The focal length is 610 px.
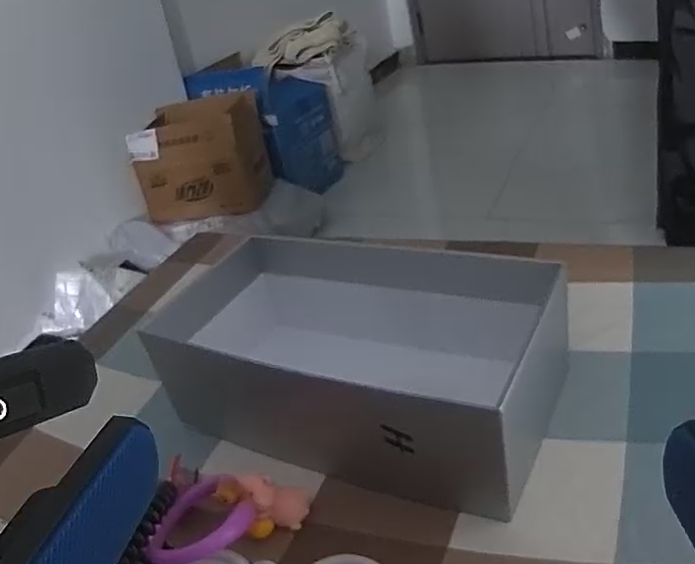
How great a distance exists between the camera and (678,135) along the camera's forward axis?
1.572 feet

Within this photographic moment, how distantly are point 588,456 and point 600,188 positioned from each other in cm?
123.1

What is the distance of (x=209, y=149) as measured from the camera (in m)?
1.221

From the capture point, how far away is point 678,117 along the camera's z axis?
46.4 centimetres

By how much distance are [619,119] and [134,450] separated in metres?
1.872

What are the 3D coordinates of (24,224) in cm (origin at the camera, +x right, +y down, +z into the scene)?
(-65.3, -10.6, 109.0)

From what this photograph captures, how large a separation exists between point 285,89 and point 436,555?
1.397 metres

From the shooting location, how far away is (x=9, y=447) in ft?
1.038

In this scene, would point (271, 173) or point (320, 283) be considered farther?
point (271, 173)

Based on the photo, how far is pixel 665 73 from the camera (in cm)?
48.0

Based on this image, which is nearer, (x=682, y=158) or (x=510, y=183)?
(x=682, y=158)

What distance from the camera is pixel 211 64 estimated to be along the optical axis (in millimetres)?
1583

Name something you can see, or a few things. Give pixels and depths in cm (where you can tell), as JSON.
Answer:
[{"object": "open grey box", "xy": [358, 349], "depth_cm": 33.8}, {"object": "purple ring", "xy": [201, 530]}]

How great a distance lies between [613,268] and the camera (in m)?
0.348

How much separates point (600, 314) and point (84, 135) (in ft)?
3.894

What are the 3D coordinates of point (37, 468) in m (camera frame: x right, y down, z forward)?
(-0.177, 0.106, 0.300)

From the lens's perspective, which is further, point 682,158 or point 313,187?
point 313,187

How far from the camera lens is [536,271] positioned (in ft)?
0.864
